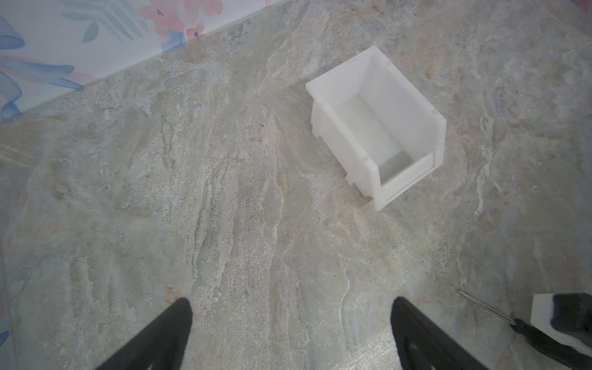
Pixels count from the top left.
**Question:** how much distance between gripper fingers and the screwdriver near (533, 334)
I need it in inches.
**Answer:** 13.8in

